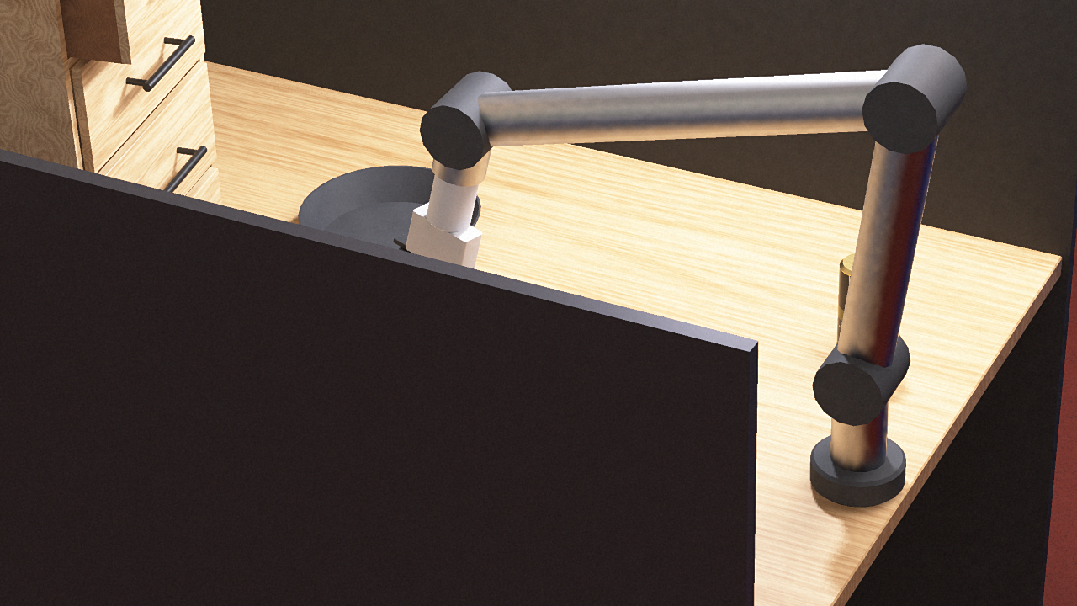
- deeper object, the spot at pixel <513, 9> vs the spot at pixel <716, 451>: the spot at pixel <513, 9>
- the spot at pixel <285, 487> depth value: 286 cm
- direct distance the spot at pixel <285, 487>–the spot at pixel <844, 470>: 65 cm
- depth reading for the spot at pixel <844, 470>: 308 cm
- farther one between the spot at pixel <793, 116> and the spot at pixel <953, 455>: the spot at pixel <953, 455>
